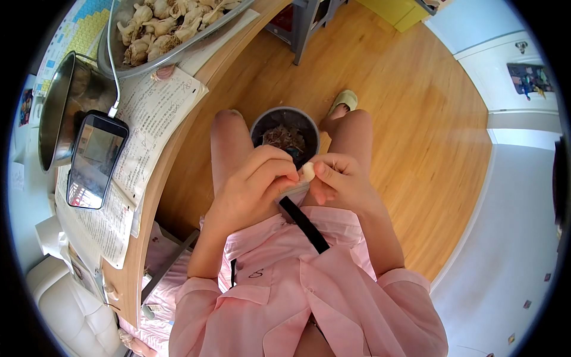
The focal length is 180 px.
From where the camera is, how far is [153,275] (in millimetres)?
486

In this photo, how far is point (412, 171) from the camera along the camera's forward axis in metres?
1.011

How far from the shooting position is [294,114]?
2.236ft

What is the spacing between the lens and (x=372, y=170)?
1.020 m

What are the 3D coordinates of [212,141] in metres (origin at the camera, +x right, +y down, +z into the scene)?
(-0.196, -0.103, 0.439)

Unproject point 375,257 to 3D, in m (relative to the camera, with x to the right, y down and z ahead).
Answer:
(0.179, 0.155, 0.323)

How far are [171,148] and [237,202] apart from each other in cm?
12.9

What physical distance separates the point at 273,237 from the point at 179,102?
14.00 inches

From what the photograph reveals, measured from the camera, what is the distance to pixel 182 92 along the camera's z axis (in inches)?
7.43

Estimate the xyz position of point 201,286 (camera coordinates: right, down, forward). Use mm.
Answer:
(-163, 195, 273)

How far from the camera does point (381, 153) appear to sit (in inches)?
39.39

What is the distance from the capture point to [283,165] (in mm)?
187

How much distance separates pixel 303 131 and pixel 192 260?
0.674 metres

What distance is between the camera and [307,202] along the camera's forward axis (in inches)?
19.99

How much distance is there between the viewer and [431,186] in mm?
1038
